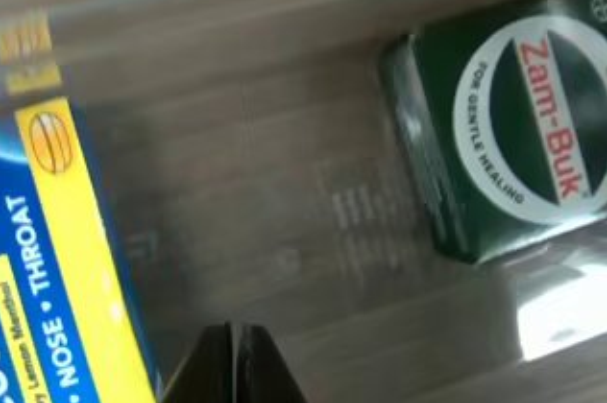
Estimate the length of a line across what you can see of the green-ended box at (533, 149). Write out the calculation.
True size ≈ 6.1 cm
Edge pixels: (488, 8), (560, 232)
Size in the image = √((560 − 488)² + (232 − 8)²) = 235 px
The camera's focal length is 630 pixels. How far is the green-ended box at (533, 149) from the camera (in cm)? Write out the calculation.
Depth = focal length × true size / size in the image = 630 × 6.1 / 235 = 16.4 cm
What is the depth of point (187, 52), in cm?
17.8
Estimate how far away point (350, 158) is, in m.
0.185
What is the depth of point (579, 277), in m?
0.195
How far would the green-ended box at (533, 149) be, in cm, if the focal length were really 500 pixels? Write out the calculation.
Depth = focal length × true size / size in the image = 500 × 6.1 / 235 = 13.0 cm
